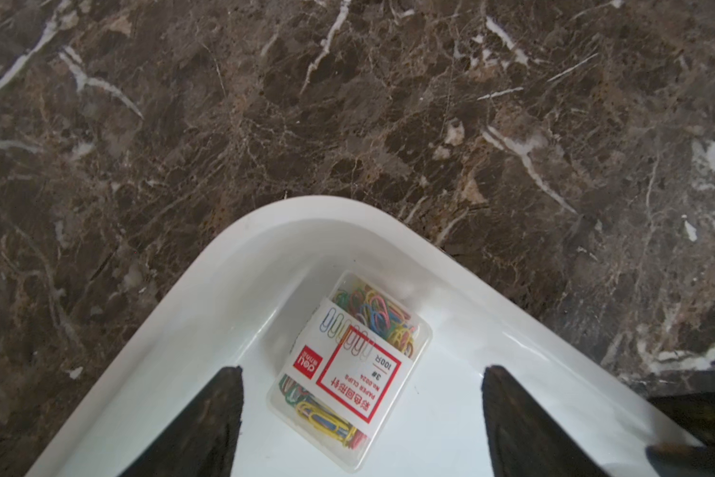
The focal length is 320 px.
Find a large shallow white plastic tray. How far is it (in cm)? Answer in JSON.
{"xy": [160, 371], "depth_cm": 12.3}
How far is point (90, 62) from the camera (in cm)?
20.2
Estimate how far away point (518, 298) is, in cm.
18.0
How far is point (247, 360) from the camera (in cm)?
16.9
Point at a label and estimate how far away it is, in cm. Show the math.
Pixel: (344, 363)
Edge pixels: (301, 332), (393, 401)
Size in the image = √((393 - 301)² + (401 - 332)²) = 115 px
Real size ≈ 5.0 cm
Distance from the camera = focal length · real size / size in the image = 320 · 5.0 / 115 = 13.9 cm
